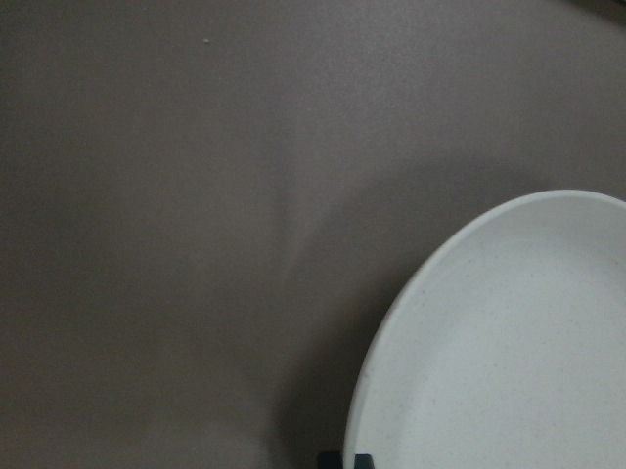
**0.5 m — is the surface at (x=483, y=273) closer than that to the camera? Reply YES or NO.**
YES

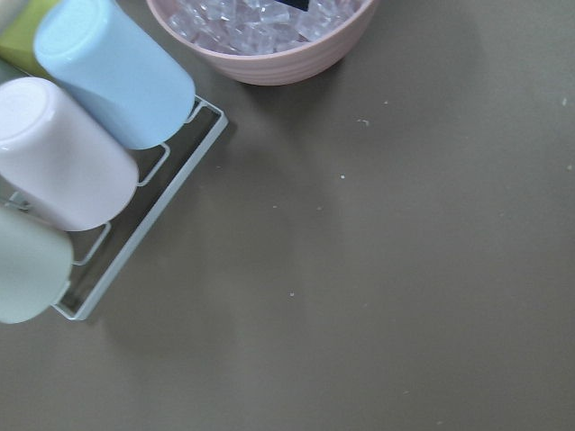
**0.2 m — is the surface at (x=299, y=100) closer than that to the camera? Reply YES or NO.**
NO

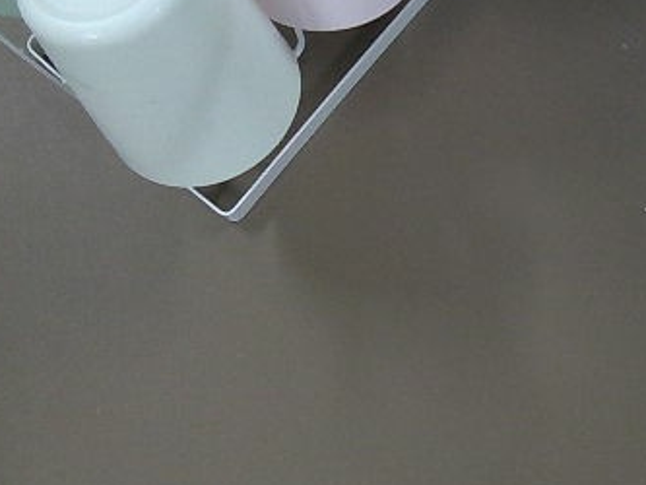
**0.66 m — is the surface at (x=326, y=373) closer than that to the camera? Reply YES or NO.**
YES

